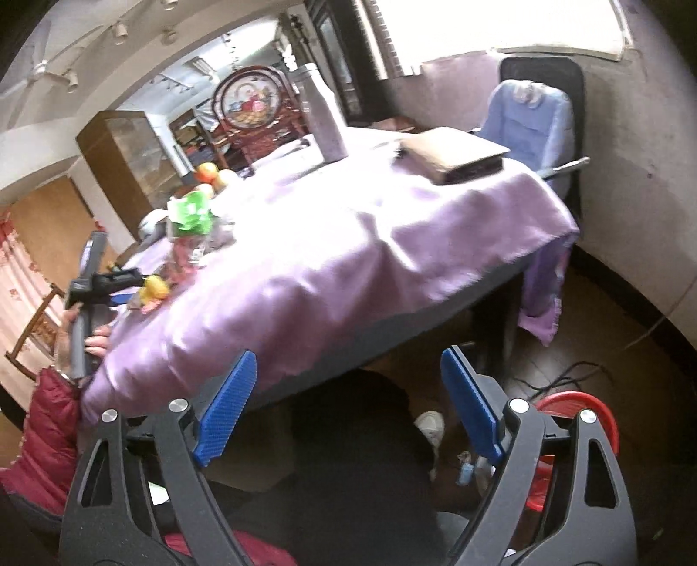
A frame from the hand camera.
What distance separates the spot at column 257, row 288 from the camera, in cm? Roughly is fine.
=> 23 cm
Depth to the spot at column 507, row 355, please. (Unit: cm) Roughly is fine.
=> 43 cm
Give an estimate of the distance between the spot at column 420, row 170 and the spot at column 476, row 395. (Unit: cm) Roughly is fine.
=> 27 cm
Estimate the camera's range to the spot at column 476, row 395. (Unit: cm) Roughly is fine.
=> 8 cm
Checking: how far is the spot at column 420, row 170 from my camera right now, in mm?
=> 282 mm
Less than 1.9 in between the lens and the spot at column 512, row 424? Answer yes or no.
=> no
